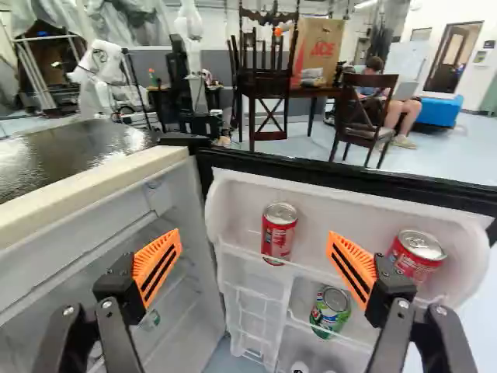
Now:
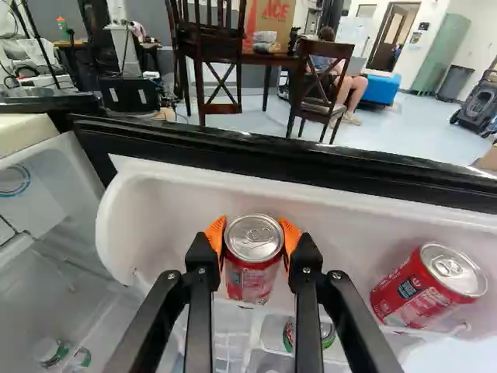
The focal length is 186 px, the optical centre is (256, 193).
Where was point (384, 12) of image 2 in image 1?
[441, 34]
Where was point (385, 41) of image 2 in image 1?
[444, 62]
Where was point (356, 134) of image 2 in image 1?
[410, 158]
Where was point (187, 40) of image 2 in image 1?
[245, 82]
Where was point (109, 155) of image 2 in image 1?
[212, 167]
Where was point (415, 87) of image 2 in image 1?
[485, 107]
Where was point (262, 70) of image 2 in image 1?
[307, 100]
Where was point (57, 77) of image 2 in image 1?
[147, 114]
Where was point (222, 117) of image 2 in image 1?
[269, 143]
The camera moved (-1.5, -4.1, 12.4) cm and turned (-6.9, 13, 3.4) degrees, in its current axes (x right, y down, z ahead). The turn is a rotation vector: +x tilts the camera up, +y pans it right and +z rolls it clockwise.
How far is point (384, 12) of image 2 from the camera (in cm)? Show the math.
Same point in image 1: (441, 34)
Lens distortion: too large to triangulate
Depth ≈ 545.7 cm
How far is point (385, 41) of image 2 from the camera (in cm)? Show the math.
Same point in image 1: (444, 62)
Lens distortion: too large to triangulate
Depth ≈ 586.2 cm
